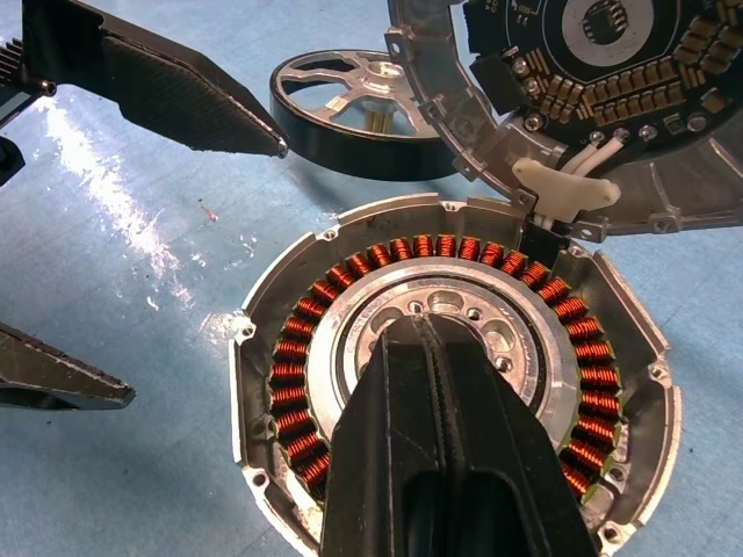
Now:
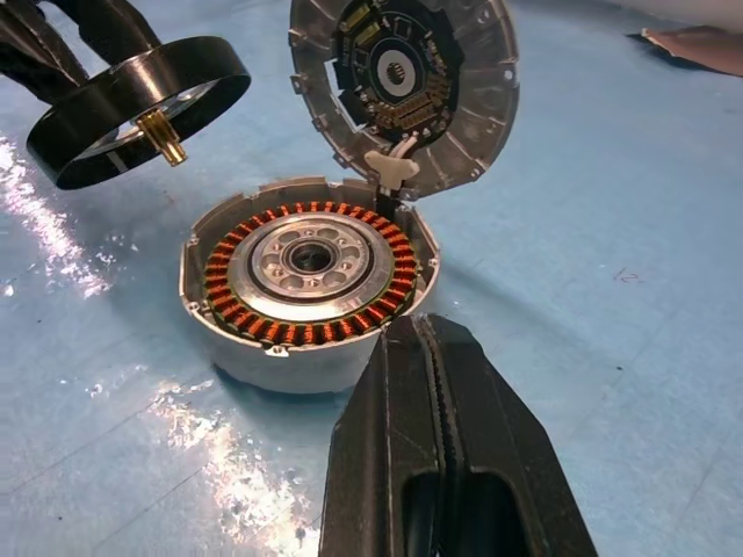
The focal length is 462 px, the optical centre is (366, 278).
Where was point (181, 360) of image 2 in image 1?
[243, 489]
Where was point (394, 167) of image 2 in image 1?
[569, 190]
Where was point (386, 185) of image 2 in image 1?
[546, 213]
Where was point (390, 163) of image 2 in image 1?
[563, 182]
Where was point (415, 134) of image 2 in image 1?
[620, 133]
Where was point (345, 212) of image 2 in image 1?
[475, 257]
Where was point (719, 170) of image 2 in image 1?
out of view
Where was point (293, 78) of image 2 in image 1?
[389, 36]
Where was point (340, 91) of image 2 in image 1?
[473, 55]
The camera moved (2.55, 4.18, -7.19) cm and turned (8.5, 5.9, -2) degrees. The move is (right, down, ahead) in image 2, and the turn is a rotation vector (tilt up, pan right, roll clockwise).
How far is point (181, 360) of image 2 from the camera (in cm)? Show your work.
In image 1: (243, 489)
Lens distortion: small
With the camera's turn undone = (243, 489) rotated by (-8.5, -5.9, 2) degrees = (167, 582)
Parallax in y = 582 − 360 = 222 px
Pixels from centre = 582 − 278 = 304 px
Depth = (focal length × move down − pixels from centre × move ahead) / parallax = (462 × 4.18 − 304 × (-7.19)) / 222 = (1931.16 − (-2185.76)) / 222 = 4116.92 / 222 = 18.5 cm
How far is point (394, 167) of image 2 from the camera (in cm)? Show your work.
In image 1: (569, 190)
Lens distortion: small
With the camera's turn undone = (569, 190) rotated by (-8.5, -5.9, 2) degrees = (513, 268)
Parallax in x = 513 − 394 = 119 px
Pixels from centre = 513 − 366 = 147 px
Depth = (focal length × move right − pixels from centre × move ahead) / parallax = (462 × 2.55 − 147 × (-7.19)) / 119 = (1178.1 − (-1056.93)) / 119 = 2235.03 / 119 = 18.8 cm
